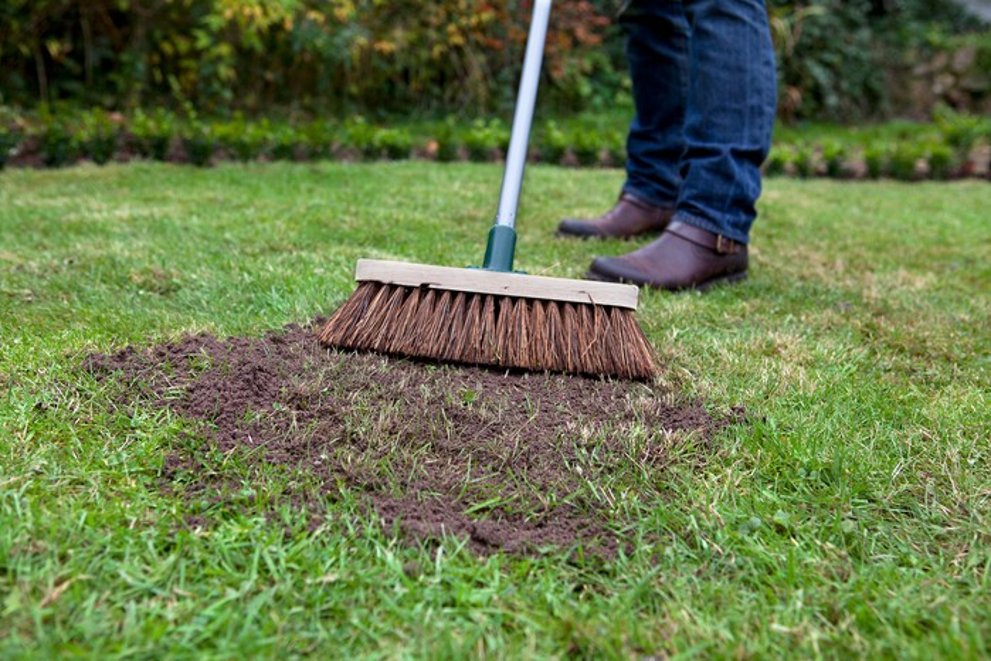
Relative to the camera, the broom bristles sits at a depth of 1.5 m.
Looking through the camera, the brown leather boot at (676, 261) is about 1.8 m away.
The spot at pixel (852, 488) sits 1.2 m from the camera.
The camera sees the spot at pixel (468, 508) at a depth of 1.2 m.
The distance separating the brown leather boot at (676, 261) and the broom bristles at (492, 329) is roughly 0.4 m.
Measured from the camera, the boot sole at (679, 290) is 1.8 m away.
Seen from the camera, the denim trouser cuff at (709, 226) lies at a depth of 1.8 m.
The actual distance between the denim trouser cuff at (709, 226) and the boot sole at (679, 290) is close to 0.1 m.
